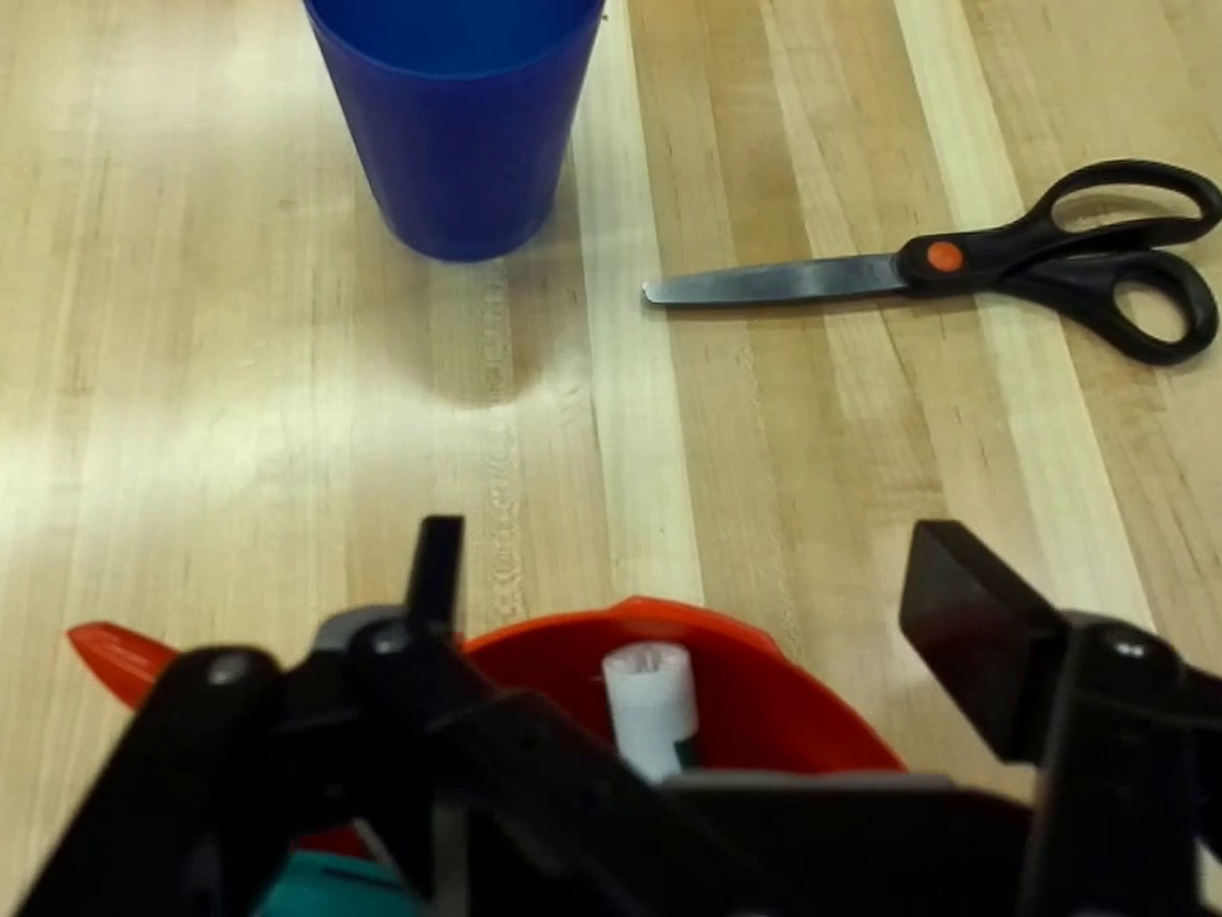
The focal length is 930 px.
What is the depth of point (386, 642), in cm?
11.5
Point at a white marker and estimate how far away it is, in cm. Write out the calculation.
Location: (647, 666)
Opposite edges: (611, 718), (695, 704)
Apparent size = sqrt((695 - 611)^2 + (718 - 704)^2) = 85 px
Actual size: about 1.8 cm
Distance = focal length * actual size / apparent size = 930 * 1.8 / 85 = 19.7 cm
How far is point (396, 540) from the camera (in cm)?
29.3
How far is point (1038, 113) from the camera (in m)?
0.354
